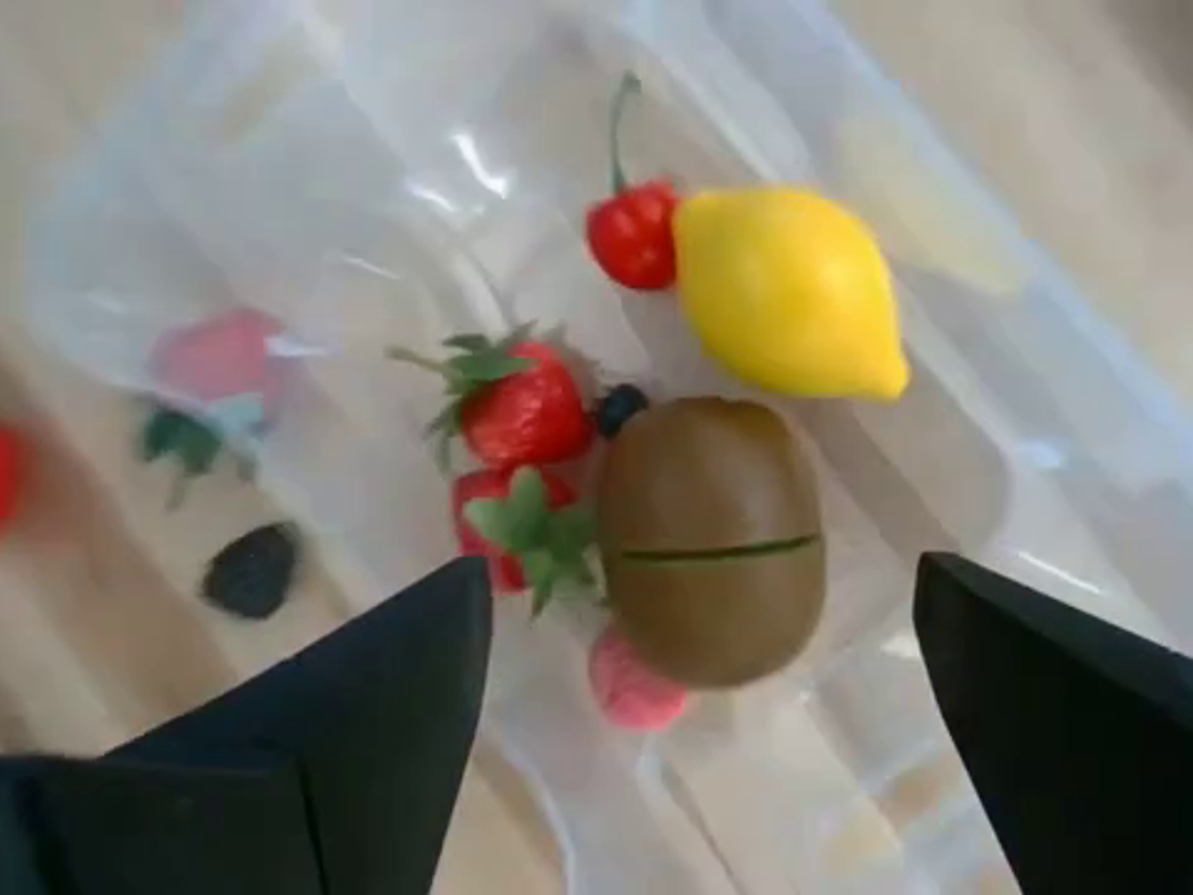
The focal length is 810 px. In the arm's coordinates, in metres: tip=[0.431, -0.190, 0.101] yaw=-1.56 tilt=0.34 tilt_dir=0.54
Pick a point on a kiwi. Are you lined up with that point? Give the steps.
Kiwi: pixel (712, 573)
Going straight down, the gripper lands at: (734, 523)
Offset right in the picture: about -0.004 m
Offset up in the picture: about -0.010 m
Picture right, in the arm's axes = (cos(yaw), sin(yaw)) = (cos(-1.56), sin(-1.56)) = (0.011, -1.000)
Picture up, in the arm's axes = (-sin(yaw), cos(yaw)) = (1.000, 0.011)
Move = offset right * picture right + offset up * picture up = -0.004 * (0.011, -1.000) + (-0.010) * (1.000, 0.011) = (-0.010, 0.004) m
New position = tip + move = (0.431, -0.190) + (-0.010, 0.004) = (0.421, -0.186) m
Distance to move = sqrt((-0.010)^2 + 0.004^2) = 0.011 m
Lined up (within 0.02 m)? 0.011 < 0.02, so yes
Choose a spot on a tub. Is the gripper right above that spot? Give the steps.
Tub: pixel (1020, 473)
Going straight down, the gripper lands at: (734, 523)
Offset right in the picture: about 0.070 m
Offset up in the picture: about 0.006 m
Picture right, in the arm's axes = (cos(yaw), sin(yaw)) = (cos(-1.56), sin(-1.56)) = (0.011, -1.000)
Picture up, in the arm's axes = (-sin(yaw), cos(yaw)) = (1.000, 0.011)
Move = offset right * picture right + offset up * picture up = 0.070 * (0.011, -1.000) + 0.006 * (1.000, 0.011) = (0.007, -0.070) m
New position = tip + move = (0.431, -0.190) + (0.007, -0.070) = (0.438, -0.260) m
Distance to move = sqrt(0.007^2 + (-0.070)^2) = 0.070 m
Lined up (within 0.02 m)? 0.070 >= 0.02, so no
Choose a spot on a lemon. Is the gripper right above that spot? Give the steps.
Lemon: pixel (791, 294)
Going straight down, the gripper lands at: (734, 523)
Offset right in the picture: about 0.012 m
Offset up in the picture: about 0.047 m
Picture right, in the arm's axes = (cos(yaw), sin(yaw)) = (cos(-1.56), sin(-1.56)) = (0.011, -1.000)
Picture up, in the arm's axes = (-sin(yaw), cos(yaw)) = (1.000, 0.011)
Move = offset right * picture right + offset up * picture up = 0.012 * (0.011, -1.000) + 0.047 * (1.000, 0.011) = (0.047, -0.011) m
New position = tip + move = (0.431, -0.190) + (0.047, -0.011) = (0.478, -0.201) m
Distance to move = sqrt(0.047^2 + (-0.011)^2) = 0.048 m
Lined up (within 0.02 m)? 0.048 >= 0.02, so no
